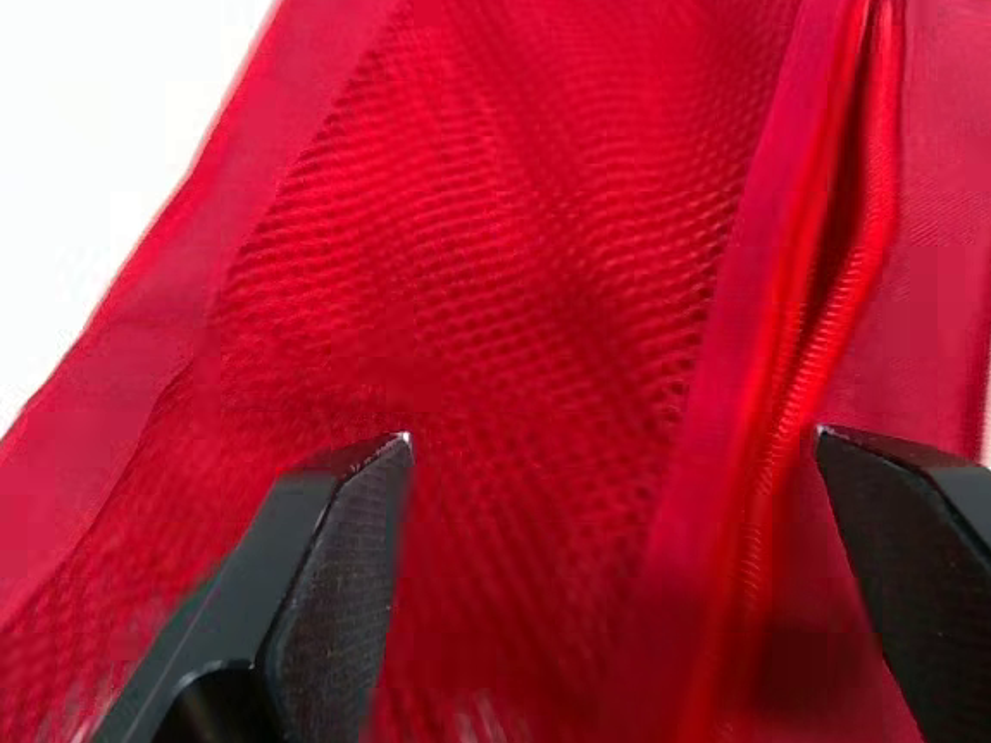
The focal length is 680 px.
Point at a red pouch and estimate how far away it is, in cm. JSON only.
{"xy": [595, 233], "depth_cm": 12.2}
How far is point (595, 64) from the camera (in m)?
0.14
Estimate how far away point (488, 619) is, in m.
0.10
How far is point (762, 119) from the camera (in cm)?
12.8
